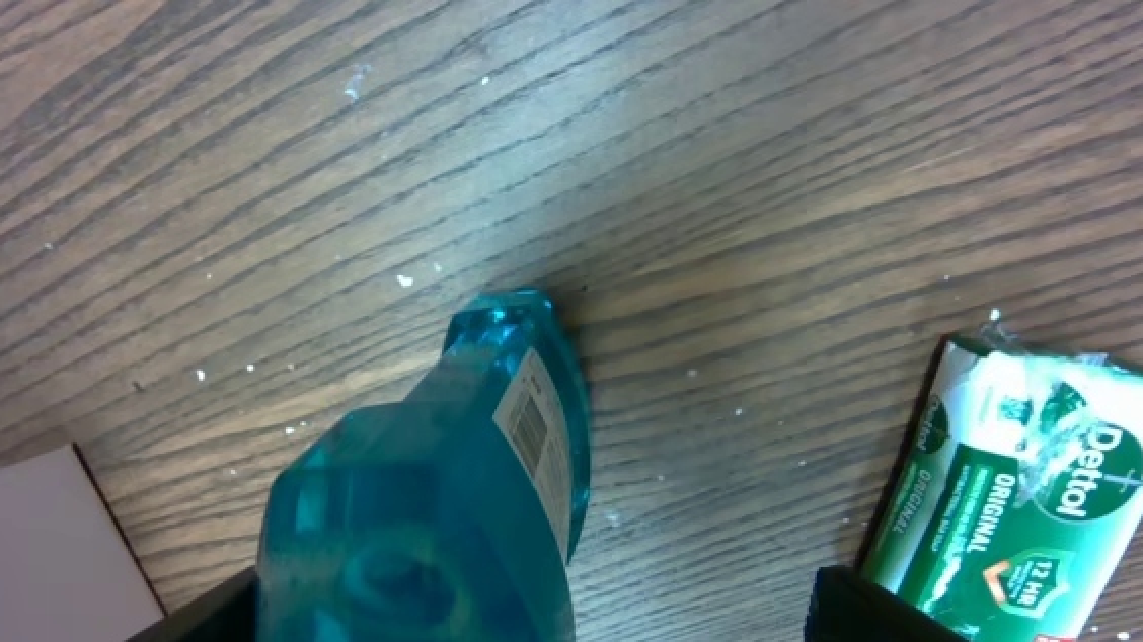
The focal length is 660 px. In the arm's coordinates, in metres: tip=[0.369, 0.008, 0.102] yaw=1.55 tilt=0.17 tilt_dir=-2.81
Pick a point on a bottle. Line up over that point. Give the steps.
Bottle: at (436, 529)
Where the gripper would land: (540, 603)
Error right in the image: about -0.010 m
Error up in the image: about 0.022 m
Image right, in the arm's axes = (cos(yaw), sin(yaw)) = (cos(1.55), sin(1.55)) = (0.021, 1.000)
Image up, in the arm's axes = (-sin(yaw), cos(yaw)) = (-1.000, 0.021)
Move = error right * image right + error up * image up = -0.010 * (0.021, 1.000) + 0.022 * (-1.000, 0.021) = (-0.022, -0.010) m
New position = tip + move = (0.369, 0.008) + (-0.022, -0.010) = (0.347, -0.002) m
Distance to move = sqrt((-0.022)^2 + (-0.010)^2) = 0.024 m
Lined up already (within 0.02 m)? 0.024 >= 0.02, so no
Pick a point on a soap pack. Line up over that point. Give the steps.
Soap pack: at (1024, 509)
Where the gripper would land: (540, 603)
Error right in the image: about 0.122 m
Error up in the image: about -0.023 m, after correcting for the viewing angle (in raw pixels, the point is above the landing spot)
Image right, in the arm's axes = (cos(yaw), sin(yaw)) = (cos(1.55), sin(1.55)) = (0.021, 1.000)
Image up, in the arm's axes = (-sin(yaw), cos(yaw)) = (-1.000, 0.021)
Move = error right * image right + error up * image up = 0.122 * (0.021, 1.000) + (-0.023) * (-1.000, 0.021) = (0.026, 0.122) m
New position = tip + move = (0.369, 0.008) + (0.026, 0.122) = (0.395, 0.130) m
Distance to move = sqrt(0.026^2 + 0.122^2) = 0.125 m
Lined up already (within 0.02 m)? 0.125 >= 0.02, so no
